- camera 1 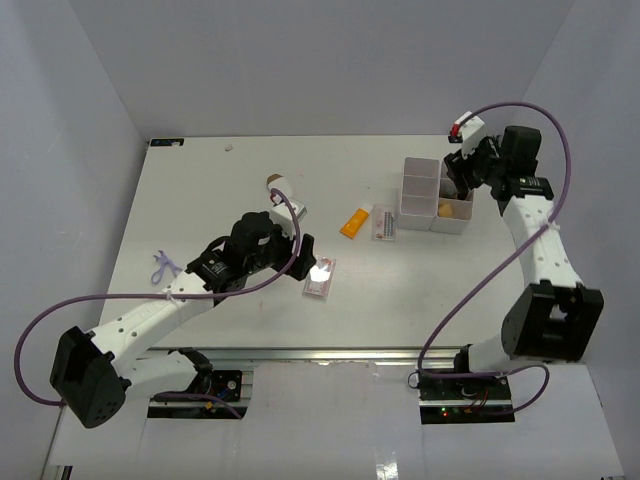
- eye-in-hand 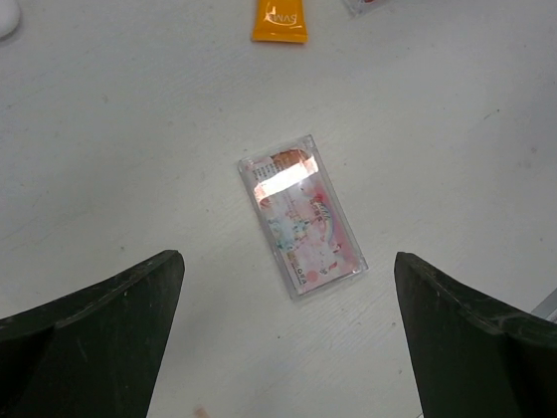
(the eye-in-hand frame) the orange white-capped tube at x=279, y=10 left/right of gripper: left
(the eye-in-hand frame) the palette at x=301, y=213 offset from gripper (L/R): 0.5 cm to the right
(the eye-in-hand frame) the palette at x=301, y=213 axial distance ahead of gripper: 11.1 cm
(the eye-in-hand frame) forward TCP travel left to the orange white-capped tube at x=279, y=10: 25.2 cm
